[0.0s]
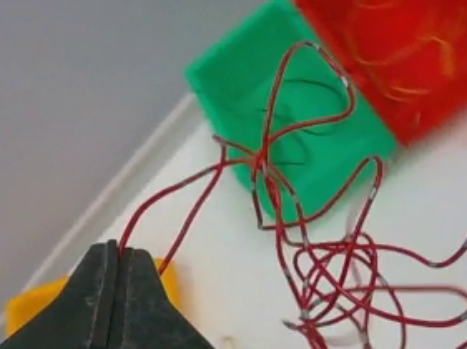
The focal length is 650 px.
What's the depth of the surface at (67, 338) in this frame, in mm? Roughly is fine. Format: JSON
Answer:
{"value_mm": 87}
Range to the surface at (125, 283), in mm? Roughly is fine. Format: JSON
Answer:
{"value_mm": 113}
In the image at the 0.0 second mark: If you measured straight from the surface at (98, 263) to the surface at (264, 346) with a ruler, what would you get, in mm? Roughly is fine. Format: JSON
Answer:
{"value_mm": 471}
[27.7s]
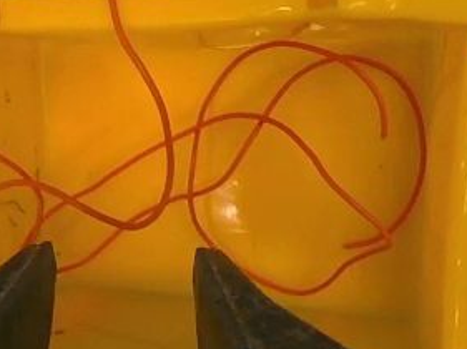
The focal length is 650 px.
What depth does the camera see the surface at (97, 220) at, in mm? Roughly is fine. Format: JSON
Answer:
{"value_mm": 256}
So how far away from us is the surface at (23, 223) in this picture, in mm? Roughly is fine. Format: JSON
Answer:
{"value_mm": 246}
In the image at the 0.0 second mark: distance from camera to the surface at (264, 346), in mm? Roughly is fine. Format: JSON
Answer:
{"value_mm": 573}
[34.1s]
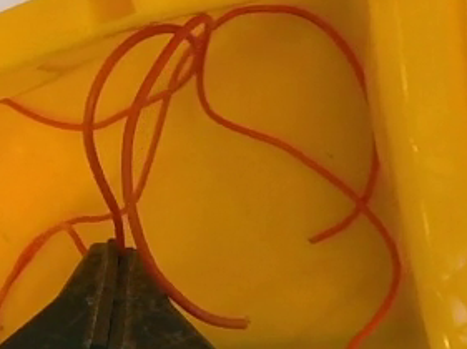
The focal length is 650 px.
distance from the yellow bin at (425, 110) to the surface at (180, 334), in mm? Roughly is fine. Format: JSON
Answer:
{"value_mm": 70}
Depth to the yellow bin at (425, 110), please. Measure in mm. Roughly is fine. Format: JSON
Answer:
{"value_mm": 131}
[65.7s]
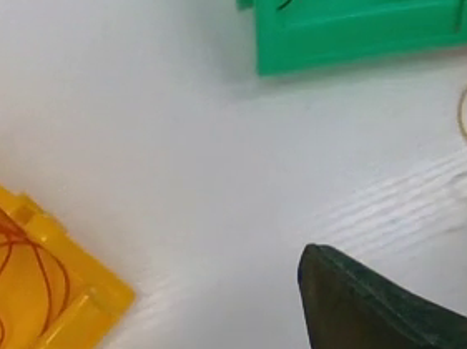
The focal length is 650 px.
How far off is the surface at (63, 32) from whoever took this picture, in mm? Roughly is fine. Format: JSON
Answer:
{"value_mm": 375}
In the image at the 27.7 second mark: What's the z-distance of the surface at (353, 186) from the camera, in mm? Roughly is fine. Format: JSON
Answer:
{"value_mm": 236}
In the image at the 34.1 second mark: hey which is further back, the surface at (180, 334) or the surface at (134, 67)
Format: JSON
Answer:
{"value": "surface at (134, 67)"}
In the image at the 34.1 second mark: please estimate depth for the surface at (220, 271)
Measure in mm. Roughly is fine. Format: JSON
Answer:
{"value_mm": 195}
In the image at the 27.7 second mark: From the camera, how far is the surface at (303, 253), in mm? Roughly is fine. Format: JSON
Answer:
{"value_mm": 244}
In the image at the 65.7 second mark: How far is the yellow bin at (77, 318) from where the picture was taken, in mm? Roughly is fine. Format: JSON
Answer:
{"value_mm": 297}
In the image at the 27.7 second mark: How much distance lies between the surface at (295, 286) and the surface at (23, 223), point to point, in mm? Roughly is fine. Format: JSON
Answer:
{"value_mm": 106}
